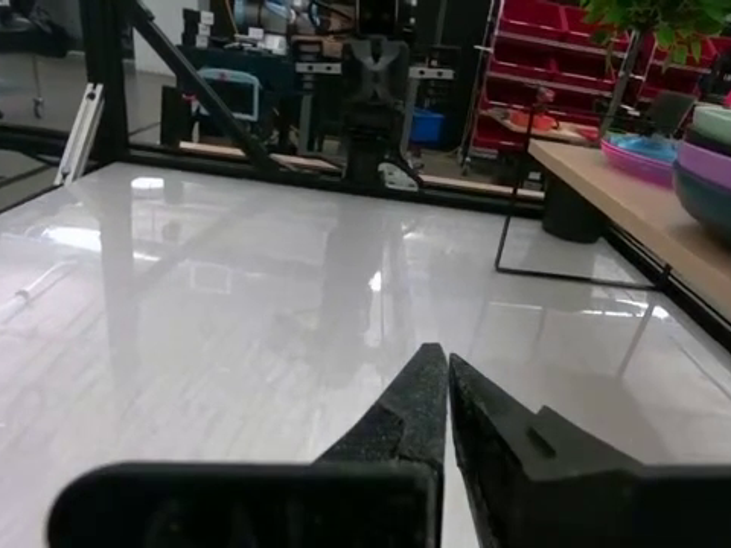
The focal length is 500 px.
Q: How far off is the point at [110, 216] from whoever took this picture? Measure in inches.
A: 20.9 inches
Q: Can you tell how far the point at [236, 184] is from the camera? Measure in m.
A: 0.682 metres
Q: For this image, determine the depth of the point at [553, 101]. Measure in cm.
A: 321.4 centimetres
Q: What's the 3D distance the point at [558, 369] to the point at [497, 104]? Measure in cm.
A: 324.5 centimetres
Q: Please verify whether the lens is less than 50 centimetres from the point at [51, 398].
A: yes
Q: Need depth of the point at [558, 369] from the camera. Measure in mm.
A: 377 millimetres
